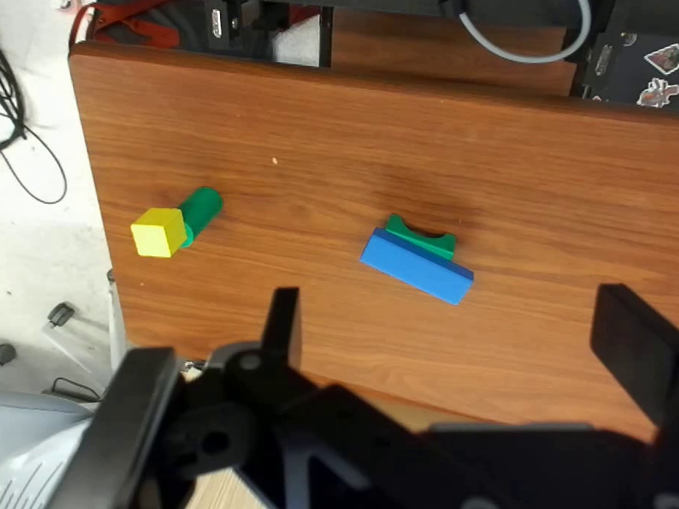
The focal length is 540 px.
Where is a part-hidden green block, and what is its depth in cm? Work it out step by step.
Position in the image: (421, 240)
Opposite edges: (388, 219), (454, 249)
Size in pixels = √((454 − 388)² + (249 − 219)²) = 72 px
Real size ≈ 6.1 cm
Depth = focal length × real size ÷ size in pixels = 540 × 6.1 ÷ 72 = 45.8 cm
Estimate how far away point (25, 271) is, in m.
1.69
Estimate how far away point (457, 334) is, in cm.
52.5
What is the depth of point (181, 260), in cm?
55.6
